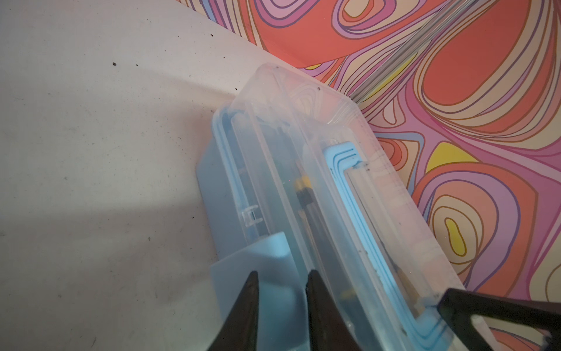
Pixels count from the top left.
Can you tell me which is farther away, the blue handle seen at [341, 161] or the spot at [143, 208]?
The spot at [143, 208].
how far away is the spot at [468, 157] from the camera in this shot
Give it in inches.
About 20.8 in.
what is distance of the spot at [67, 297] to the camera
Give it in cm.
About 11.4 cm.
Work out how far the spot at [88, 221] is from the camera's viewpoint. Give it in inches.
About 5.3 in.
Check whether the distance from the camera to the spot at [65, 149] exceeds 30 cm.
No.
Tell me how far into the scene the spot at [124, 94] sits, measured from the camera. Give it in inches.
About 7.6 in.
